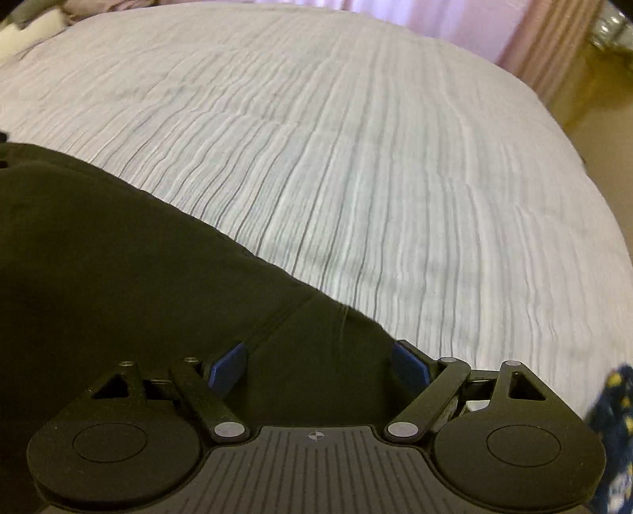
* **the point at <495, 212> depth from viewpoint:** 27.0 cm
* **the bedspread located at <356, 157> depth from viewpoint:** 27.0 cm
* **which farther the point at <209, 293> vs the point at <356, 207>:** The point at <356, 207>
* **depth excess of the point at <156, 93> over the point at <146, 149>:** 5.0 cm
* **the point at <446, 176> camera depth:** 28.4 cm
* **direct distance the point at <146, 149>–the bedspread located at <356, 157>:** 21.1 cm
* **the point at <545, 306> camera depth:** 22.5 cm
